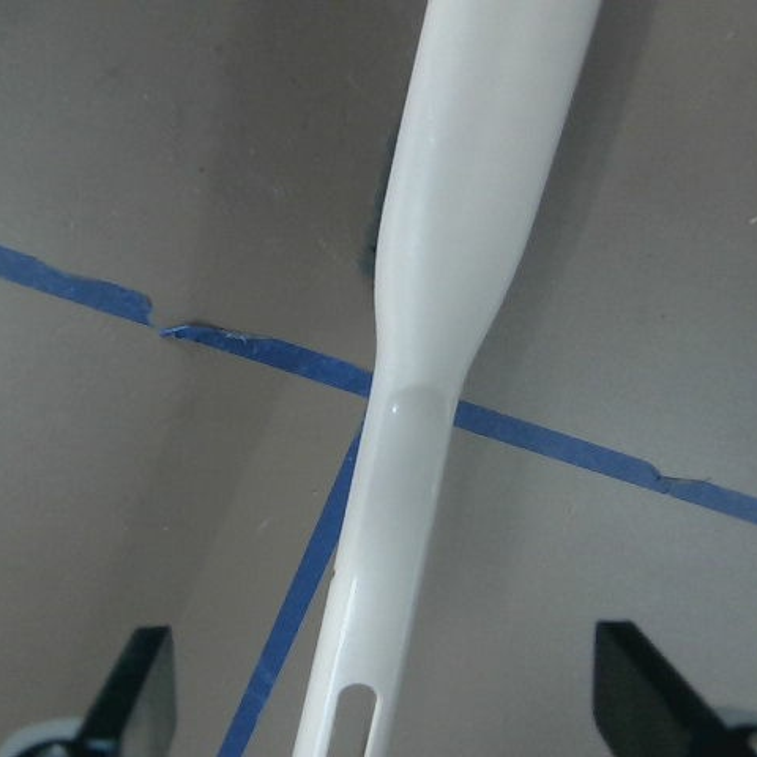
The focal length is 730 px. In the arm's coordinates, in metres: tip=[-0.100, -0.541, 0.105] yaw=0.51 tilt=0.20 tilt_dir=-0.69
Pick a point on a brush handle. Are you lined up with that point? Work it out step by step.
Brush handle: pixel (497, 63)
Going straight down, the gripper lands at: (366, 576)
Error right in the image ≈ 0.034 m
Error up in the image ≈ 0.123 m
Image right, in the arm's axes = (cos(yaw), sin(yaw)) = (cos(0.51), sin(0.51)) = (0.873, 0.488)
Image up, in the arm's axes = (-sin(yaw), cos(yaw)) = (-0.488, 0.873)
Move = error right × image right + error up × image up = 0.034 × (0.873, 0.488) + 0.123 × (-0.488, 0.873) = (-0.030, 0.124) m
New position = tip + move = (-0.100, -0.541) + (-0.030, 0.124) = (-0.130, -0.417) m
Distance to move = √((-0.030)² + 0.124²) = 0.128 m
Lined up (within 0.02 m)? 0.128 ≥ 0.02, so no
